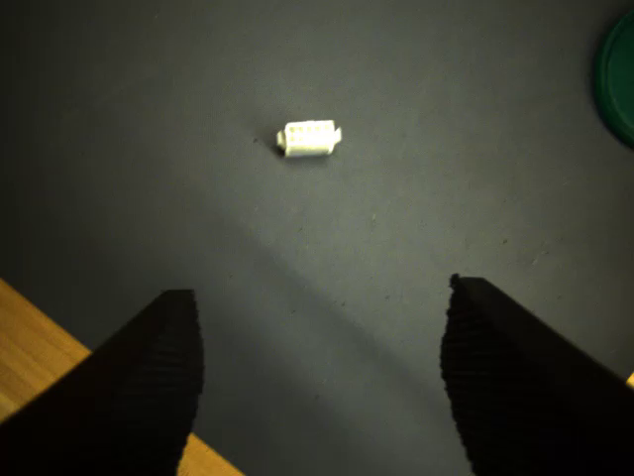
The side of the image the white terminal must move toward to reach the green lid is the right.
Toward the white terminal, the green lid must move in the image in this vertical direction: down.
